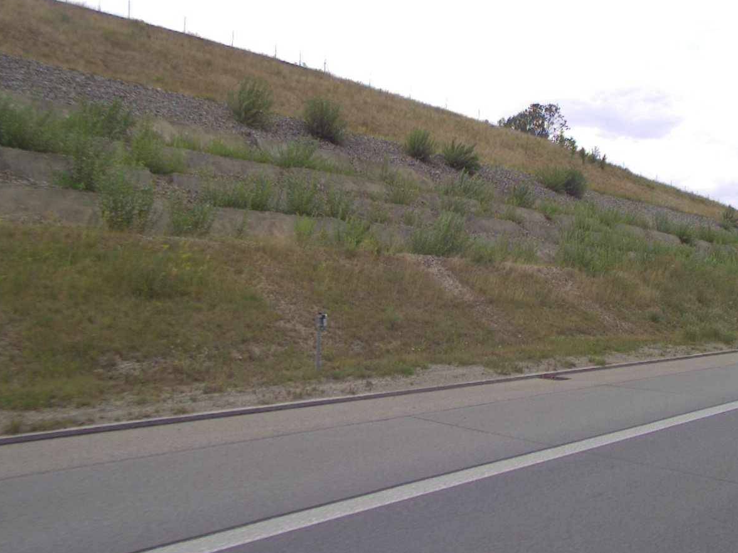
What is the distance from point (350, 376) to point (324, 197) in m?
13.4

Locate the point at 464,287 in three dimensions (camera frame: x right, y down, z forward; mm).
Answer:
(2738, 296, 17604)

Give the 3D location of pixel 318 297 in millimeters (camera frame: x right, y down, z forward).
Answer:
(-1105, 463, 14016)

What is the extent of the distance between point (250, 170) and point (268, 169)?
0.83m

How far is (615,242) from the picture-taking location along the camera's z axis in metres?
29.8

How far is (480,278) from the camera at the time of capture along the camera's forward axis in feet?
60.8

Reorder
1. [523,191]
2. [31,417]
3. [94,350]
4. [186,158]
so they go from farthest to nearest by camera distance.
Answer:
[523,191] → [186,158] → [94,350] → [31,417]

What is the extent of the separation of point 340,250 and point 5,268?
819 cm

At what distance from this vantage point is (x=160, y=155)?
20557mm

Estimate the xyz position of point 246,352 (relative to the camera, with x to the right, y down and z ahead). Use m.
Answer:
(-2.12, 1.28, 11.03)

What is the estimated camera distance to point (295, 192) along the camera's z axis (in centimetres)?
2042

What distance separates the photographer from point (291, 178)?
67.6 feet

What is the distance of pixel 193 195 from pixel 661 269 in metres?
20.8

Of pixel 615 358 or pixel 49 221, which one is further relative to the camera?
pixel 615 358

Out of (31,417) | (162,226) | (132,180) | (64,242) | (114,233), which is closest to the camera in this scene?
(31,417)

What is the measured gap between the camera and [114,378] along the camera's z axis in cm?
937

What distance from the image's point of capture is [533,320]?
17.0 metres

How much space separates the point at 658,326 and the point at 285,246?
1309 centimetres

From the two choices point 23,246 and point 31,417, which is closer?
point 31,417

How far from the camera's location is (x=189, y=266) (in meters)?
13.3

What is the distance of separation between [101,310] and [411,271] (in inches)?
343

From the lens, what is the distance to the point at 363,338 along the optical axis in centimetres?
1295

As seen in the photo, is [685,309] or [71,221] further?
[685,309]
